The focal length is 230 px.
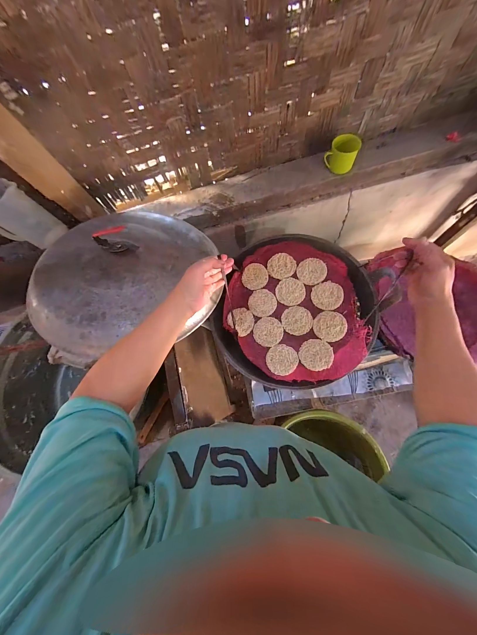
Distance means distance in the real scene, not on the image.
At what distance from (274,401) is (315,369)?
0.372 meters

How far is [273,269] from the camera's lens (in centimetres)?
66.9

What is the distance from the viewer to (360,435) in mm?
926

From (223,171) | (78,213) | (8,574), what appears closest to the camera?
(8,574)

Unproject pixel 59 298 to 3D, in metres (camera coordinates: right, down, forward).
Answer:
(-0.361, -0.038, 0.457)

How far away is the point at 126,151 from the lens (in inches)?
23.55

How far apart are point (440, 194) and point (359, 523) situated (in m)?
1.116

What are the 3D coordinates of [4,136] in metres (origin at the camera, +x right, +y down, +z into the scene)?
(-0.447, -0.346, 0.433)

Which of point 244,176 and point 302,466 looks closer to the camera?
point 302,466

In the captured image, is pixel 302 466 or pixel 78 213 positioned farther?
pixel 78 213

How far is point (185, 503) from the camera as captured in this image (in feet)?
0.713

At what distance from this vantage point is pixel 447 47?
0.545 metres

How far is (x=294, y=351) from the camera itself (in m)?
0.591

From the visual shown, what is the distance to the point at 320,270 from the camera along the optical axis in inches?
25.10

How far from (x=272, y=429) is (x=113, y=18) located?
77.0cm

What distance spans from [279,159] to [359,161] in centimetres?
28.6

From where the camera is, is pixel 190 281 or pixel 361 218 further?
pixel 361 218

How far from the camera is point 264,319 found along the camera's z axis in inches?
24.92

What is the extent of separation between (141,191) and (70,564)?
819mm

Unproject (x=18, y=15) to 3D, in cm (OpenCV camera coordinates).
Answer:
(-35.9, -49.3, 36.9)

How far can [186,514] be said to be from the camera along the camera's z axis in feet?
0.678

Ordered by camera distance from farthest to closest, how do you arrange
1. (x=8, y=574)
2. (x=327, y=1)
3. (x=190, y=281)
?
1. (x=327, y=1)
2. (x=190, y=281)
3. (x=8, y=574)

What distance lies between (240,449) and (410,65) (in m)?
0.949
